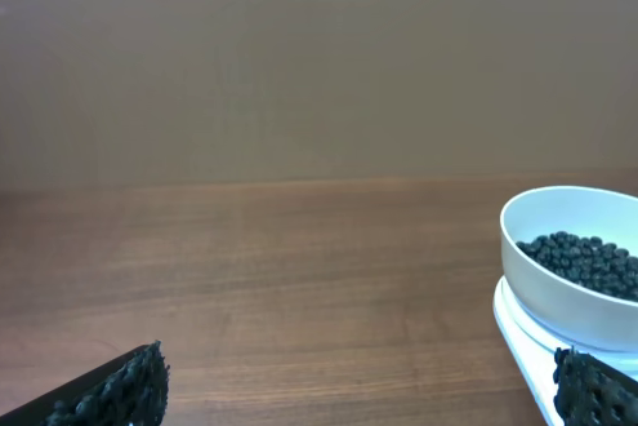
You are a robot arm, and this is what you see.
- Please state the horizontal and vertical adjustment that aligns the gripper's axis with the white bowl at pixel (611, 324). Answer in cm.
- Right: 15.9 cm / down: 10.8 cm.
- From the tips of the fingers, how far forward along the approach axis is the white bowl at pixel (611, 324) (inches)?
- 5.7 in.
